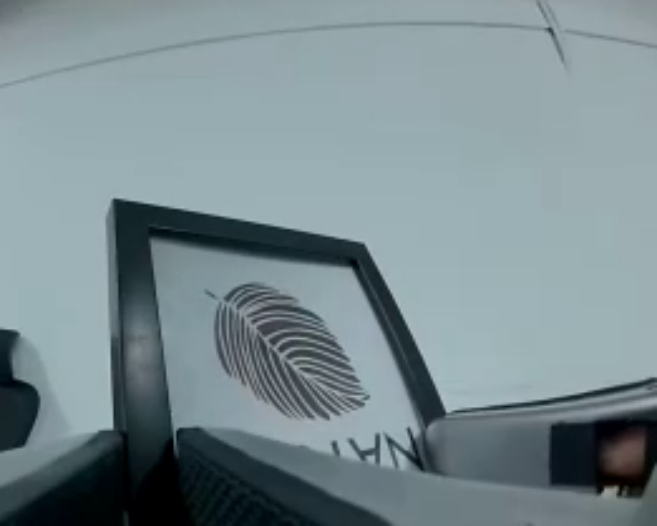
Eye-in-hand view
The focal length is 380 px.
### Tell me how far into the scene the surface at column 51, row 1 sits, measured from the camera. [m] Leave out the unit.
1.161

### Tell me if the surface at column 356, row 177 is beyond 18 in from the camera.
yes

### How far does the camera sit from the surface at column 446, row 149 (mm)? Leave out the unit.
1140

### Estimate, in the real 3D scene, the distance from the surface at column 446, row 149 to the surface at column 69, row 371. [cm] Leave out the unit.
127.8

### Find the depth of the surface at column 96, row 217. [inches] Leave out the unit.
39.8

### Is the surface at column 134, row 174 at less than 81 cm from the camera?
no

